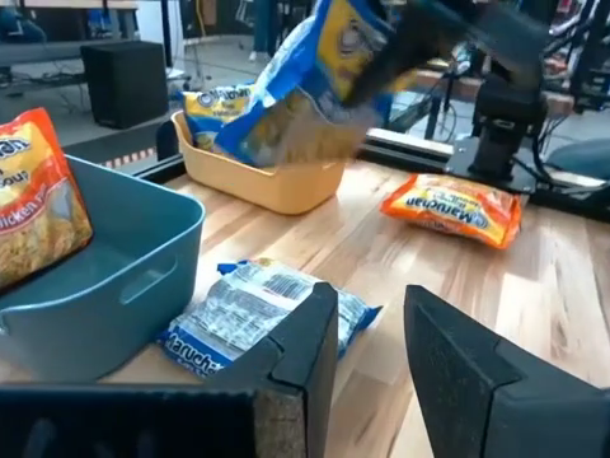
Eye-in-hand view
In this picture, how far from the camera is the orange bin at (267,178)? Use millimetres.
~458 millimetres
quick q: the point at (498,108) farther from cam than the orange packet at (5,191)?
Yes
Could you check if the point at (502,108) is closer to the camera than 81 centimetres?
Yes
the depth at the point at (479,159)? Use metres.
~0.571 metres
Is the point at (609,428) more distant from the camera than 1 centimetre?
Yes
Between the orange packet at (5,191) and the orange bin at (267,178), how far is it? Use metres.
~0.228 metres
